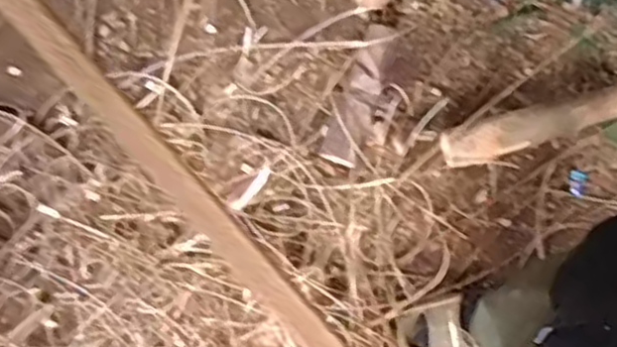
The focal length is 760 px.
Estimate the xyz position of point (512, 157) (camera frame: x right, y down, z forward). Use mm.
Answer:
(384, -31, 1409)

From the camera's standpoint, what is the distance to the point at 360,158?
1439mm

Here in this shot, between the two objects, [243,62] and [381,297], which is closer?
[381,297]

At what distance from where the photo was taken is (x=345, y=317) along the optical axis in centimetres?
135.9

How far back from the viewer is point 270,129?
1.482 meters

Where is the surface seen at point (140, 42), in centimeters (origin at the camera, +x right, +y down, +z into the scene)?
(-33.3, -26.1, 156.5)

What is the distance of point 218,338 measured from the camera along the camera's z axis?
1351 mm

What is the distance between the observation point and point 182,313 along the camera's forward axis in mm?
1376

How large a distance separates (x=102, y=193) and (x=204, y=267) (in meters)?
0.273

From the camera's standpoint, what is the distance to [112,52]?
1554 millimetres

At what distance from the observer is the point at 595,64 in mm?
1470

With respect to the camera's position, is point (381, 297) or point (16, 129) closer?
point (381, 297)

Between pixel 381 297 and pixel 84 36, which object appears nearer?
pixel 381 297

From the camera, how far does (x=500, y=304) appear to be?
29.11 inches

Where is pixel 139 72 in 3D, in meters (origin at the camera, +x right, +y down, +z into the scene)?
(-0.333, -0.199, 1.552)

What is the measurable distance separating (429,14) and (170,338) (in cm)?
79.3

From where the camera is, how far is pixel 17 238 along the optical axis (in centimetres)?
148.1

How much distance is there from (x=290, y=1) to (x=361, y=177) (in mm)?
387

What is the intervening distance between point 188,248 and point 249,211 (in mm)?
128

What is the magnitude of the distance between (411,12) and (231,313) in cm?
68.0

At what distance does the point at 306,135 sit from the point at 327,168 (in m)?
0.079
